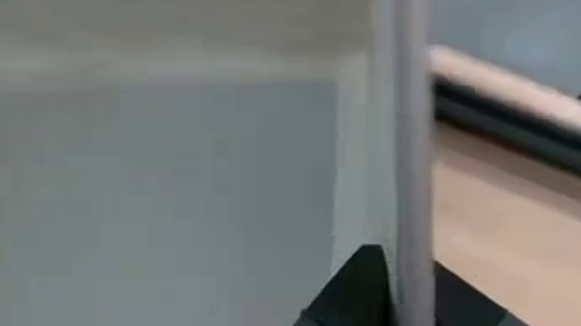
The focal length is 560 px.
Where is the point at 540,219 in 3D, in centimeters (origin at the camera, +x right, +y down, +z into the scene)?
(14.0, 3.1, 29.7)

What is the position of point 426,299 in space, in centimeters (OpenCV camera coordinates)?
(1.9, 1.9, 7.7)

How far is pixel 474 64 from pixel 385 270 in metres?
0.247

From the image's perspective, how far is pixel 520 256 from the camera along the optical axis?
292 mm

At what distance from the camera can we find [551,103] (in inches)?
11.83

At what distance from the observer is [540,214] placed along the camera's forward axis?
0.976 feet

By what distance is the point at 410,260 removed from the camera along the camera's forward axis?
3.22 inches

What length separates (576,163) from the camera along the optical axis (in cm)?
29.5

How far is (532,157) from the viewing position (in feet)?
1.001

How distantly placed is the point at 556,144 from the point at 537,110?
2.2cm

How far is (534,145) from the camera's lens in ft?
0.975

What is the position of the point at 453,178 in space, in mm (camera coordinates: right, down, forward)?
(92, 9, 302)

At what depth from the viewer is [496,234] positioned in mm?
295

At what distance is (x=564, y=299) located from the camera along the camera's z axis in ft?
0.943
